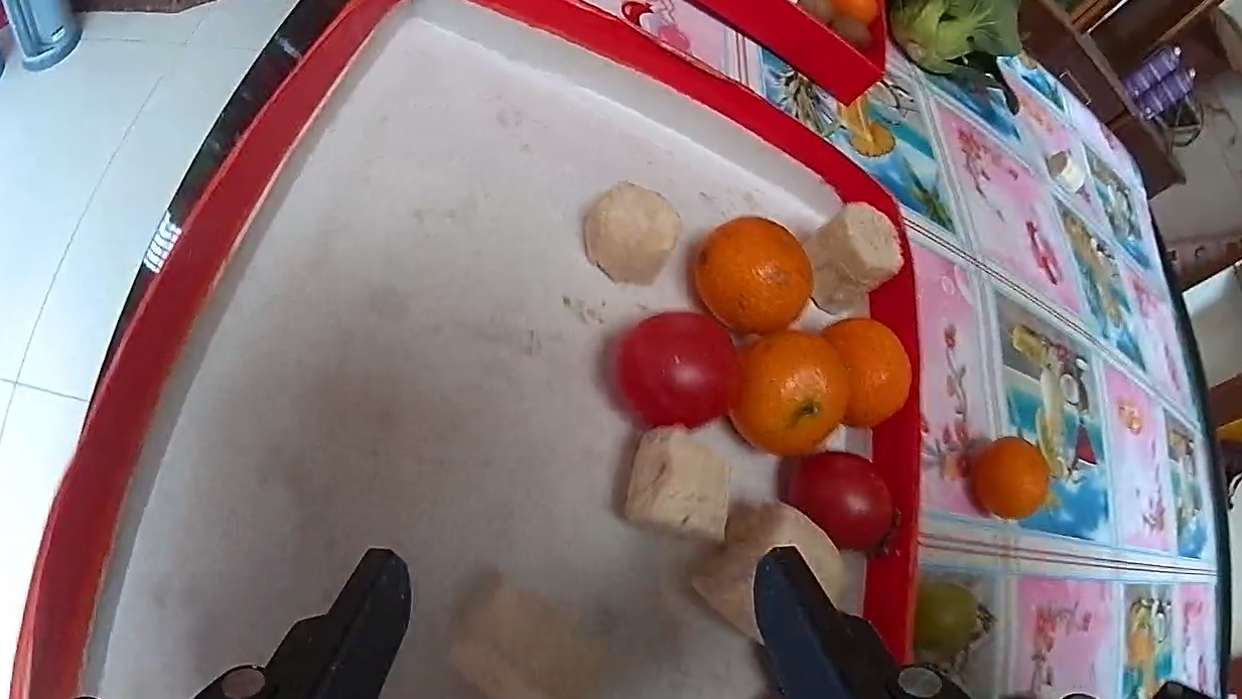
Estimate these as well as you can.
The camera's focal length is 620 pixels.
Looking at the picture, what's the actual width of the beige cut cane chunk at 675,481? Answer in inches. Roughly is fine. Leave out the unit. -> 1
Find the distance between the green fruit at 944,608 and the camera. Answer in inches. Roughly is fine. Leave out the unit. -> 7
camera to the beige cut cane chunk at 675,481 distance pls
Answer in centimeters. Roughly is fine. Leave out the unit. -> 14
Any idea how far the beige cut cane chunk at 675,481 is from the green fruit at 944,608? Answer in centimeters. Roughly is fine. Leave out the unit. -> 12
